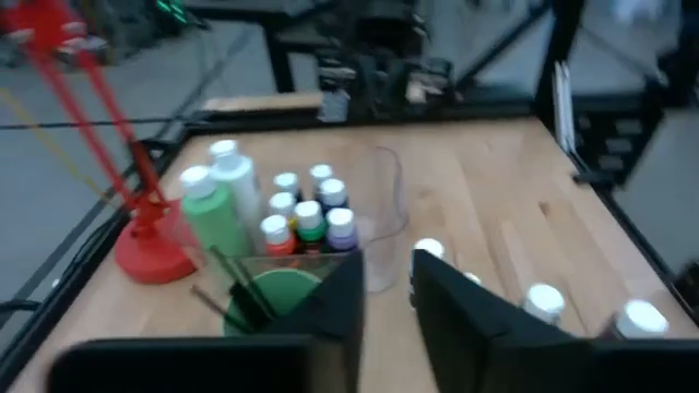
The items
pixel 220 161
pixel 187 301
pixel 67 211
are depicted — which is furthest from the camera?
pixel 67 211

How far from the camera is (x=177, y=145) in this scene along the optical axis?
2.294 ft

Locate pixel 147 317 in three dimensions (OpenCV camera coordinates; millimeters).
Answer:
(-249, 142, 428)

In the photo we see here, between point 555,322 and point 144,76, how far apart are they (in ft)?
12.92

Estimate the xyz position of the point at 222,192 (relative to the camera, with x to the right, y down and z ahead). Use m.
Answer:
(-0.138, -0.008, 0.375)

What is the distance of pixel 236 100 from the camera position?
850 millimetres

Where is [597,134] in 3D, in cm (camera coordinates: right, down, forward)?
(49.7, -13.3, 70.8)

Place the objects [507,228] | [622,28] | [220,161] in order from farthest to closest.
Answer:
[622,28]
[507,228]
[220,161]

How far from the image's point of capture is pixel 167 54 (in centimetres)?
378.8

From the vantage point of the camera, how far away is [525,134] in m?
0.66

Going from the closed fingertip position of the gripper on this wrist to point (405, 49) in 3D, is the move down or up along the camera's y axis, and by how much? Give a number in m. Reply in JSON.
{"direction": "up", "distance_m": 0.221}

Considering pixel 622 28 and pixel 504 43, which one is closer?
pixel 504 43

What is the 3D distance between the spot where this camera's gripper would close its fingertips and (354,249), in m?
0.29

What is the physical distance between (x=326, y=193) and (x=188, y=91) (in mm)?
3041

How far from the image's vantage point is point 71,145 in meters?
2.46

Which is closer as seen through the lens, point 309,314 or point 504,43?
point 309,314

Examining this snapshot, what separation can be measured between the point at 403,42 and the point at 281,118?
359 millimetres

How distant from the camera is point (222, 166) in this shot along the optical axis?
1.280 ft

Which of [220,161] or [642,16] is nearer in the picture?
[220,161]

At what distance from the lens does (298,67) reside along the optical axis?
3.585 feet

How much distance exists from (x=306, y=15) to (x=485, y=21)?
273.1cm

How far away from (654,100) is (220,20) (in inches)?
45.67

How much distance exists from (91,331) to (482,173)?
58.9 cm

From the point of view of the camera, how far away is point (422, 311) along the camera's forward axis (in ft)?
0.30

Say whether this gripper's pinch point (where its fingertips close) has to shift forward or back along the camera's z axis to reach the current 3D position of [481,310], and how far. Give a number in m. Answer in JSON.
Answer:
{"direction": "back", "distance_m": 0.042}

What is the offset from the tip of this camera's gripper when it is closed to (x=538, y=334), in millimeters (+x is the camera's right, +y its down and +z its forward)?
(21, 3, -51)

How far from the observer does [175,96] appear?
2.93m
